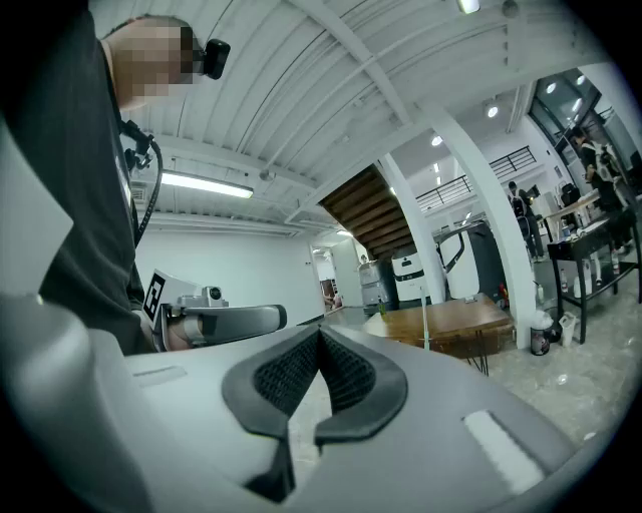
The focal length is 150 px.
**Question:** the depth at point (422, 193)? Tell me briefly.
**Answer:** Somewhere near 591 cm.

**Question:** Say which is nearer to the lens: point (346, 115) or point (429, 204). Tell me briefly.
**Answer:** The nearer one is point (346, 115).

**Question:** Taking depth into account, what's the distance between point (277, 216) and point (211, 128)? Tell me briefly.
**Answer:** Roughly 228 cm in a straight line.

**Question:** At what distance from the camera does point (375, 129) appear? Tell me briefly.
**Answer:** Roughly 163 cm.

